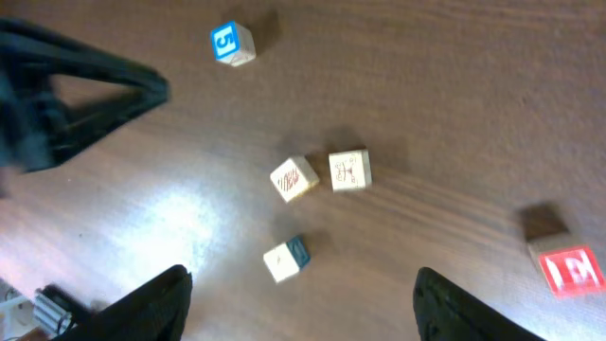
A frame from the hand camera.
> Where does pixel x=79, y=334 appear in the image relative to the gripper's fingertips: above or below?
below
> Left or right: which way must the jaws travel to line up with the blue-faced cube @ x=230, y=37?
left
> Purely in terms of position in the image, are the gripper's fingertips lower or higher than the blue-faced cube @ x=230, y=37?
lower
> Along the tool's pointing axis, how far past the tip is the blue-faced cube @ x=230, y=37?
0.254 meters
